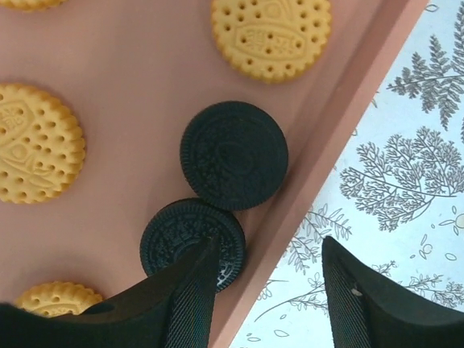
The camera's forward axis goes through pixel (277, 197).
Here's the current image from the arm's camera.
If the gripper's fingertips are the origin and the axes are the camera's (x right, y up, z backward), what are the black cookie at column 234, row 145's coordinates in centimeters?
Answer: [-1.6, 4.1, 0.2]
